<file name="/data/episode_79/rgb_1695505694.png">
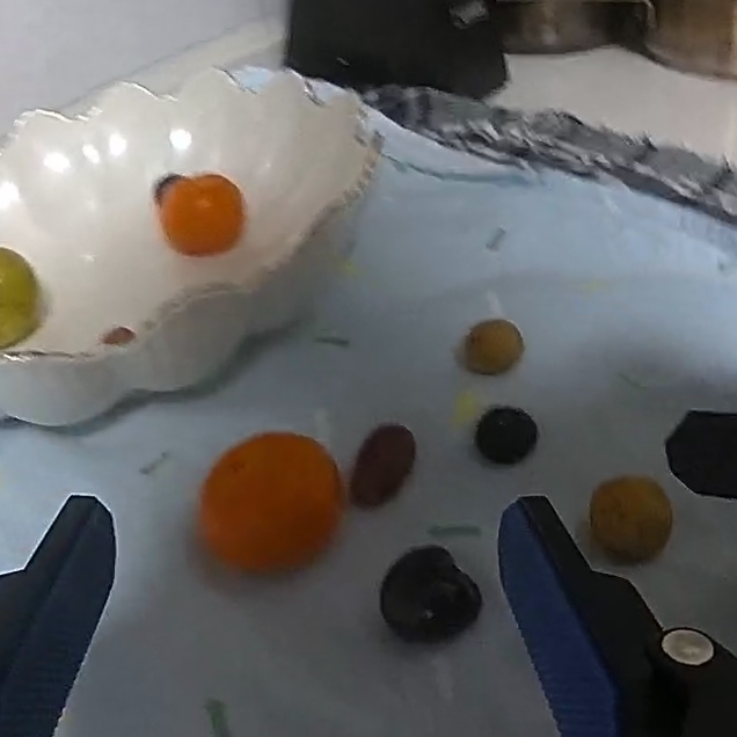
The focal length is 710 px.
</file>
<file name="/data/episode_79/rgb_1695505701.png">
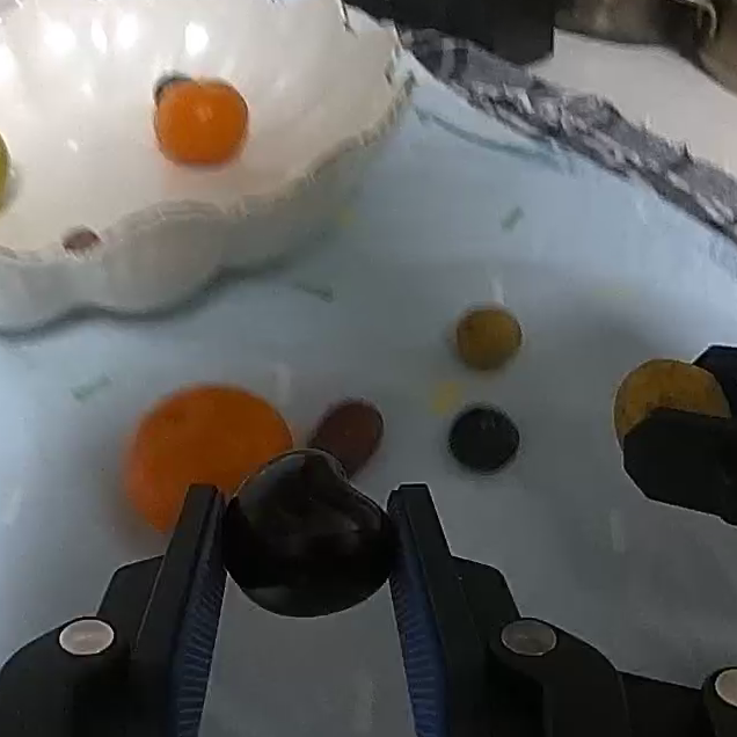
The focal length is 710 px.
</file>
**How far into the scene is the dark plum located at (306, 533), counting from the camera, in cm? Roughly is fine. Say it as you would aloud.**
eleven centimetres

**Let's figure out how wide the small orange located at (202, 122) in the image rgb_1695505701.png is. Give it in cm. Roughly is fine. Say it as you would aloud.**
four centimetres

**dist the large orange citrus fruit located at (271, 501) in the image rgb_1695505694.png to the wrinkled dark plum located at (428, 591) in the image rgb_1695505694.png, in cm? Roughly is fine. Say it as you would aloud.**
five centimetres

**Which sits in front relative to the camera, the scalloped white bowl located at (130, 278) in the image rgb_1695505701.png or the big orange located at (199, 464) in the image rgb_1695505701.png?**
the big orange

